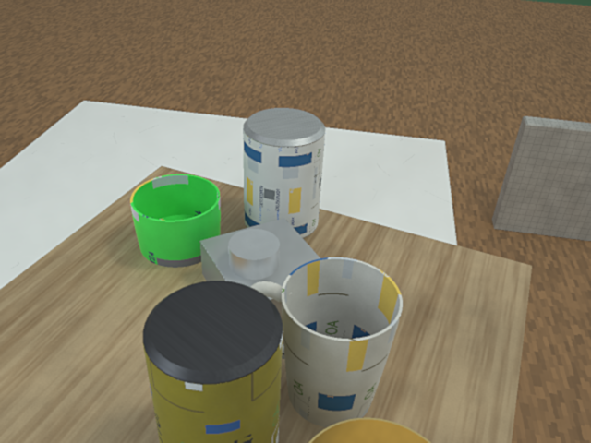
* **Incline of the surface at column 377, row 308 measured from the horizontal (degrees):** 86°
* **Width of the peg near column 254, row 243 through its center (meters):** 0.040 m
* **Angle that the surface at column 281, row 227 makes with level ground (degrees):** 0°
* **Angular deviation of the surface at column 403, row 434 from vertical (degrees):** 1°
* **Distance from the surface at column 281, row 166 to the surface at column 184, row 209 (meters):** 0.125 m
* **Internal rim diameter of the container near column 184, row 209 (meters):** 0.075 m
